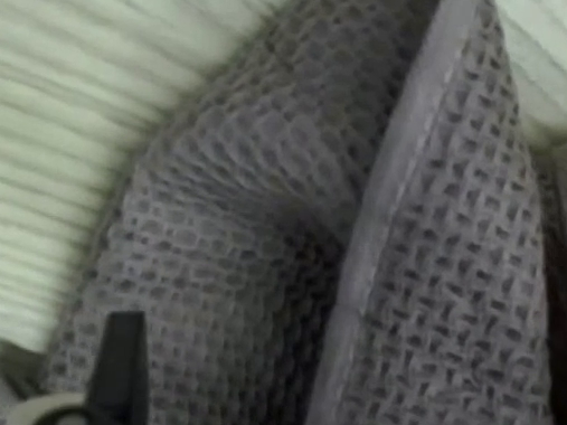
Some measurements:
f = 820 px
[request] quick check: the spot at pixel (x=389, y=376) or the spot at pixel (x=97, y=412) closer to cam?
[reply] In the depth comparison of the spot at pixel (x=389, y=376) and the spot at pixel (x=97, y=412), the closer one is the spot at pixel (x=97, y=412).
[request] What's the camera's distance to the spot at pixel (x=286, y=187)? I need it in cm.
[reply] Seen from the camera, the spot at pixel (x=286, y=187) lies at a depth of 16.6 centimeters.
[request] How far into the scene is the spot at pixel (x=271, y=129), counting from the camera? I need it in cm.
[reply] The z-distance from the camera to the spot at pixel (x=271, y=129) is 16.3 centimeters.
